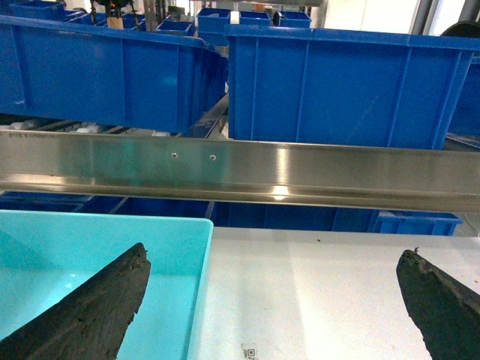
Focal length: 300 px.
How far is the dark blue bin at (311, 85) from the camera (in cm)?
41.6
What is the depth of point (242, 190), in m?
0.468
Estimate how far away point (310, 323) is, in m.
0.385
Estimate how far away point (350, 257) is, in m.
0.493
